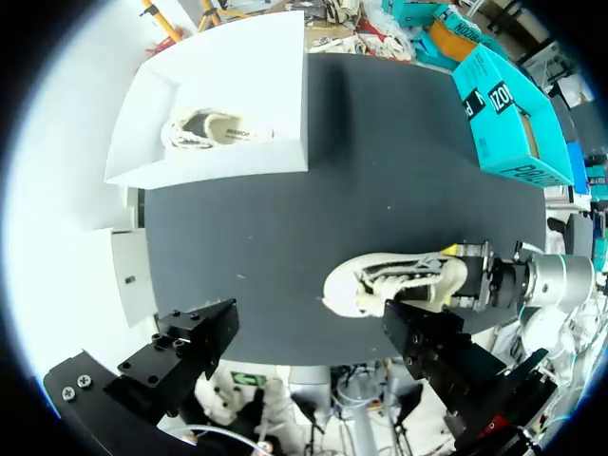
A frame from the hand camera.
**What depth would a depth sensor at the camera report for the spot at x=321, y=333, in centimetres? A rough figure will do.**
35 cm

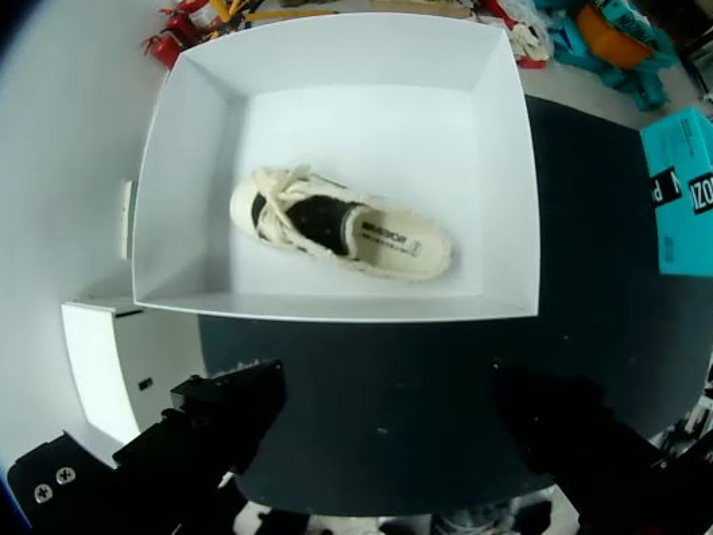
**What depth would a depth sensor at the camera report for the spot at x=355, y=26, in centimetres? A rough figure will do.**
22 cm

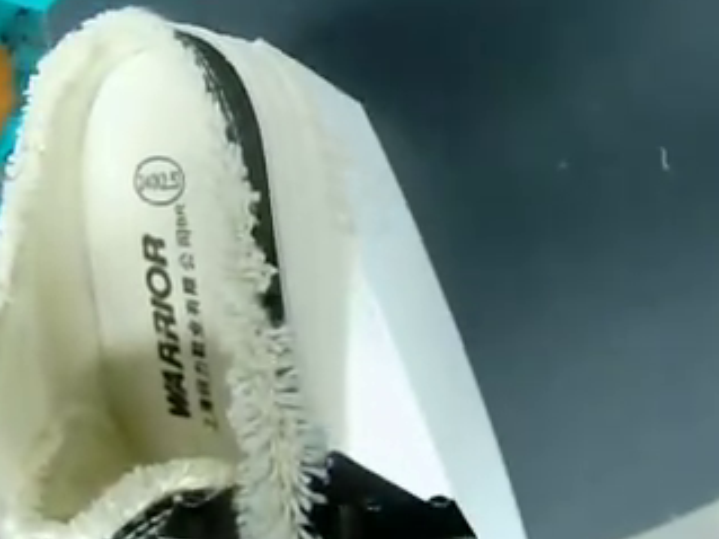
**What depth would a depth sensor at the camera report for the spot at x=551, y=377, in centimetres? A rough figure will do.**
31 cm

